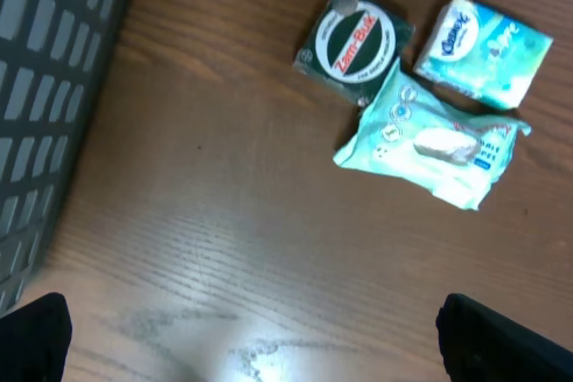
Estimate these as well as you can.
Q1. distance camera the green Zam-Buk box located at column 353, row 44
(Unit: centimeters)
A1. 26.6 centimeters

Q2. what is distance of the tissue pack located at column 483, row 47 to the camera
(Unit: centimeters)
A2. 25.8 centimeters

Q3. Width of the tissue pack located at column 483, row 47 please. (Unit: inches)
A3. 2.9 inches

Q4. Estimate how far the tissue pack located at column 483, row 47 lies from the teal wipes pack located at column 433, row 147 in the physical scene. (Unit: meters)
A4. 0.075 meters

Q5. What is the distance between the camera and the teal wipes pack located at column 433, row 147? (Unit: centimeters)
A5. 27.2 centimeters

